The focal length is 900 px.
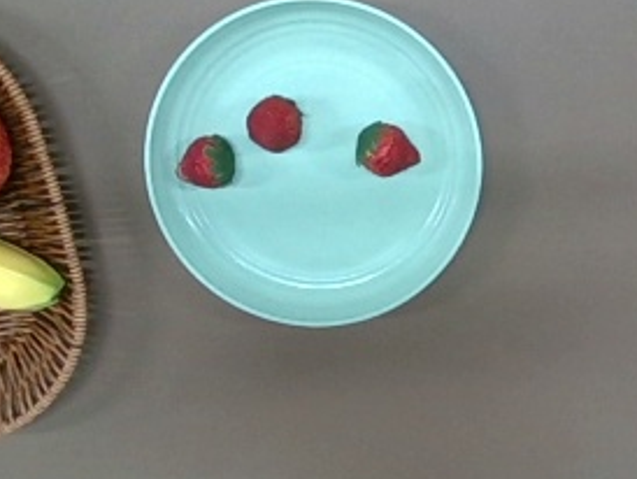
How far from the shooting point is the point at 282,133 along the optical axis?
52.7 cm

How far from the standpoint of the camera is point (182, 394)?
0.61 m

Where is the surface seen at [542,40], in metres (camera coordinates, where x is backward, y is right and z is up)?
(-0.524, 0.134, 0.119)

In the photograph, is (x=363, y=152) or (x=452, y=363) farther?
(x=452, y=363)

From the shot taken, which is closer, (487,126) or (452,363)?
(487,126)

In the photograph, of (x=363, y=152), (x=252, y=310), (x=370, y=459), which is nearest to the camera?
(x=363, y=152)

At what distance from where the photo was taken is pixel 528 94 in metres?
0.53

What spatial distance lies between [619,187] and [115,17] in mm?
321

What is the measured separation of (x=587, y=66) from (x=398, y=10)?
0.12 metres

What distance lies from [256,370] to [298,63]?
201 millimetres

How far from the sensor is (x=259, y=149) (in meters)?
0.55

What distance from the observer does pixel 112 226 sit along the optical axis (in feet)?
1.90

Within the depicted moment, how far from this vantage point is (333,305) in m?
0.56

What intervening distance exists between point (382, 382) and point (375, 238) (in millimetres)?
100

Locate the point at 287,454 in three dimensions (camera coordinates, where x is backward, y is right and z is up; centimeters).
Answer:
(-61.4, -2.0, -14.4)

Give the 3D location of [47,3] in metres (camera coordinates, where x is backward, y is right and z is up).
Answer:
(-0.543, -0.157, 0.139)

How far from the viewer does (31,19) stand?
547 mm

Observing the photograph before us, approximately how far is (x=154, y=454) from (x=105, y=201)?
17.6cm

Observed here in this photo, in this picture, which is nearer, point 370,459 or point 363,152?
point 363,152

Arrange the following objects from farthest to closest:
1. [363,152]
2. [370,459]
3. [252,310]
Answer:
[370,459] → [252,310] → [363,152]

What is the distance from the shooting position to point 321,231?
1.848 ft

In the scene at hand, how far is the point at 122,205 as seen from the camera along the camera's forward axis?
22.62 inches

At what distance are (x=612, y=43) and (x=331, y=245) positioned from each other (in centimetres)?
21.1
